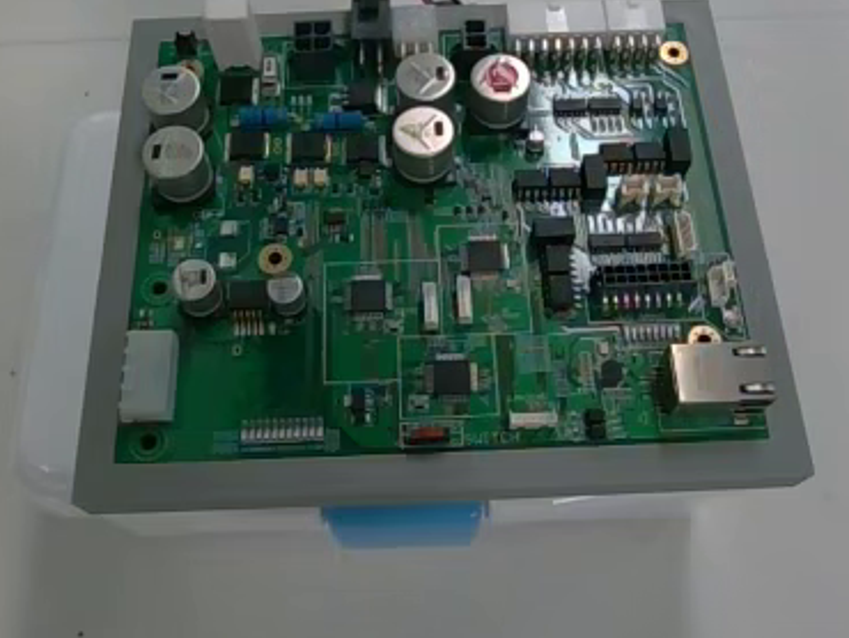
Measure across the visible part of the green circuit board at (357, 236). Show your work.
Physical size ~ 16.9 cm
Endpoints: (139, 245), (724, 222)
Size in pixels = sqrt((724 - 139)**2 + (245 - 222)**2) = 585 px
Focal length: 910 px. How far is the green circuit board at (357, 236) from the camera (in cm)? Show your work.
Depth = focal length * physical size / size in pixels = 910 * 16.9 / 585 = 26.3 cm
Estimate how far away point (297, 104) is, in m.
0.280
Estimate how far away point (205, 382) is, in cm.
24.3
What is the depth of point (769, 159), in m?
0.438
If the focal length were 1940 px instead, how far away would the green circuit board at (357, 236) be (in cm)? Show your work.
Depth = focal length * physical size / size in pixels = 1940 * 16.9 / 585 = 56.0 cm
